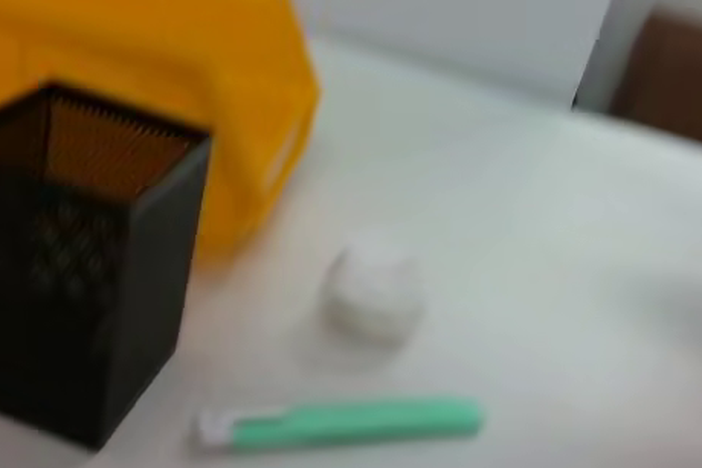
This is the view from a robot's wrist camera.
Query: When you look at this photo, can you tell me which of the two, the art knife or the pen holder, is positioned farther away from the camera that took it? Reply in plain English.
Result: Of the art knife and the pen holder, the one farther from the camera is the art knife.
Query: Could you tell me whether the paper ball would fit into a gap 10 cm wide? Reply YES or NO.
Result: YES
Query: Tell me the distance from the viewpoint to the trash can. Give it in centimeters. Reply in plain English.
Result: The picture puts the trash can at a depth of 41.7 cm.
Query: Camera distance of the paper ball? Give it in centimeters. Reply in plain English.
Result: Looking through the camera, the paper ball is about 43.8 cm away.
